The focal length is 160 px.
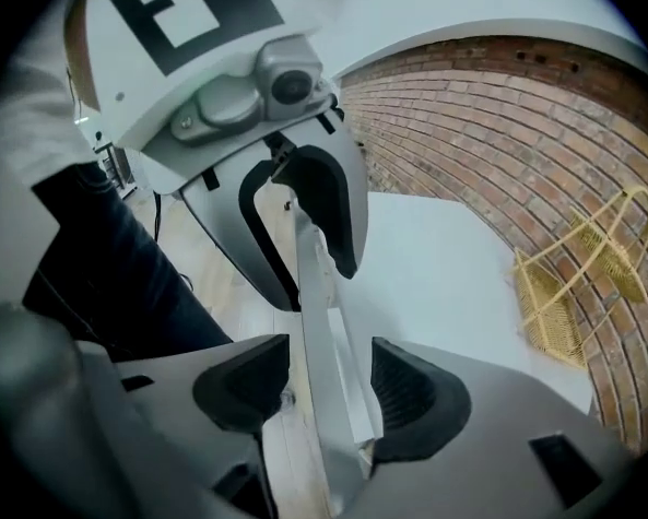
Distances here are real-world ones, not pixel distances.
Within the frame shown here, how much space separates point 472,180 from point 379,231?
524mm

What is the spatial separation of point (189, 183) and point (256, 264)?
6.8 cm

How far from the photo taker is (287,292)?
0.12m

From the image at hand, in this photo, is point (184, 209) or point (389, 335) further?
point (184, 209)

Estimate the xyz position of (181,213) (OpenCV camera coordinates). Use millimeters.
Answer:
(-1596, -515, 1504)

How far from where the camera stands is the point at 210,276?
3.391ft

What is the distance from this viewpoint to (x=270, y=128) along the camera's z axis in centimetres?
9.3

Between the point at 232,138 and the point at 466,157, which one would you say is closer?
the point at 232,138

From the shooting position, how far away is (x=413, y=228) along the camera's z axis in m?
0.34

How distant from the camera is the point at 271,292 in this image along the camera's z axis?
4.49 inches

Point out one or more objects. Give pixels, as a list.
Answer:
- rail [311, 301]

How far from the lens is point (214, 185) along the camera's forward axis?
0.292ft

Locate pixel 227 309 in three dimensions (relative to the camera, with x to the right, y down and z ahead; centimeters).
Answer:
(-57.8, 30.1, 89.7)

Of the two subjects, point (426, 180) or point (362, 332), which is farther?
point (426, 180)

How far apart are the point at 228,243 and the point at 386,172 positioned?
1201 millimetres

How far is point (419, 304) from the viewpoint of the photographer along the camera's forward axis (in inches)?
8.27

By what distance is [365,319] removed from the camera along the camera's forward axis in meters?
0.19

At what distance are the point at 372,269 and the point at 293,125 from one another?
0.21 m
